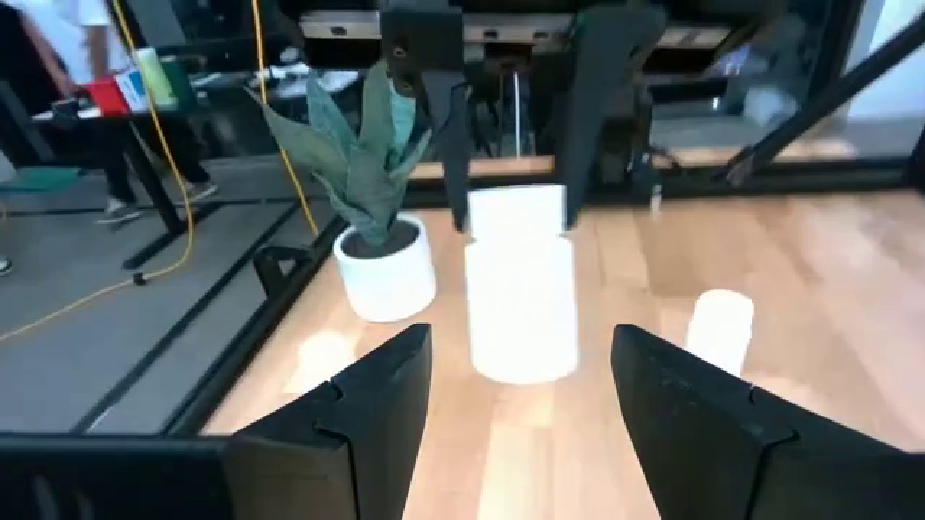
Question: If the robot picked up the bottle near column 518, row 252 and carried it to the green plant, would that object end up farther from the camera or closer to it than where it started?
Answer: Farther.

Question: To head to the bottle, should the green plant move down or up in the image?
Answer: Down.

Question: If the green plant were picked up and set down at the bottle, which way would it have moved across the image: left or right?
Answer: Right.

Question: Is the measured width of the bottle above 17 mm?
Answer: Yes.

